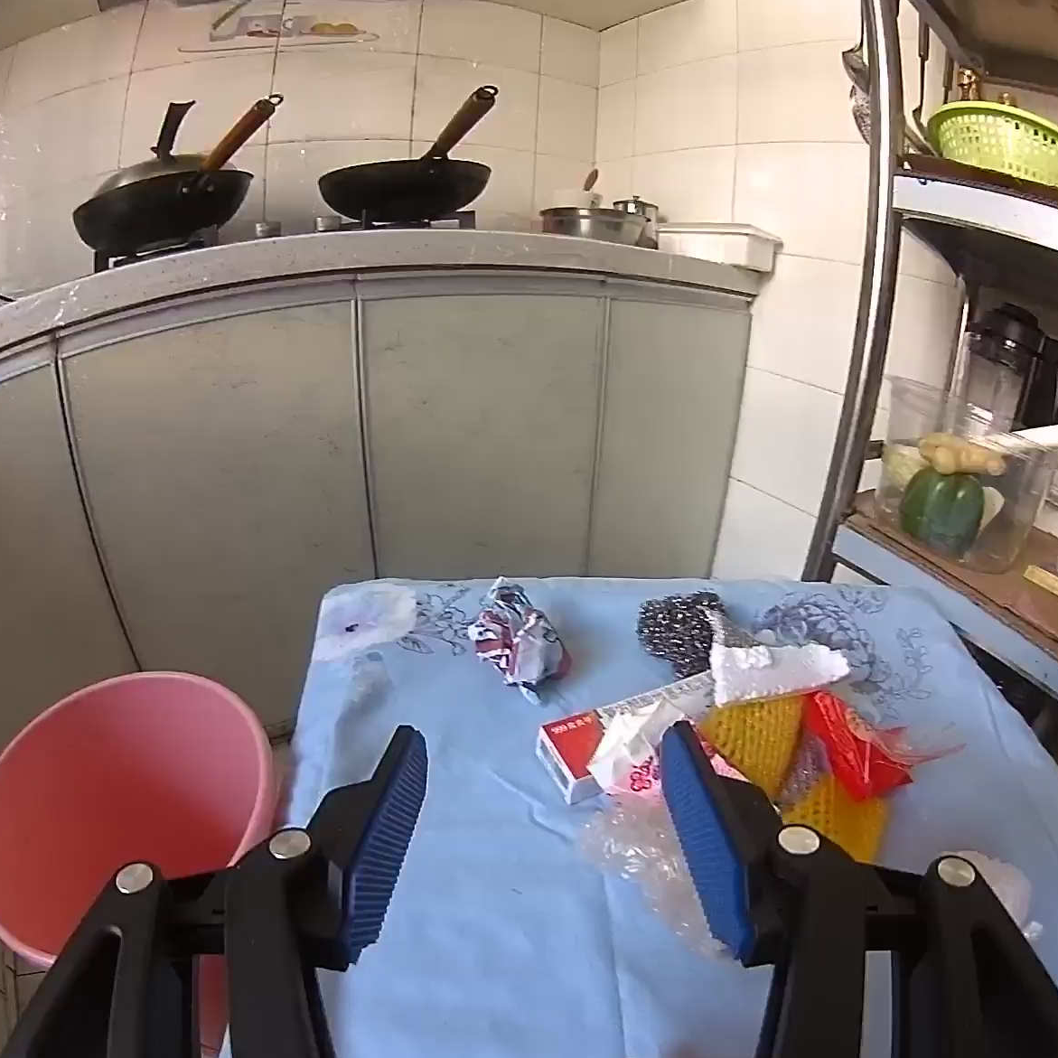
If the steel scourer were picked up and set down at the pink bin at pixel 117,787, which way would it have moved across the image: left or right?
left
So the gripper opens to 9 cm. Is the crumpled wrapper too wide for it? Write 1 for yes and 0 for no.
0
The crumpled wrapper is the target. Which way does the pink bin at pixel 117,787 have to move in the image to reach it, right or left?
right
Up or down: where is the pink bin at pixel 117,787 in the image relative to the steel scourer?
down
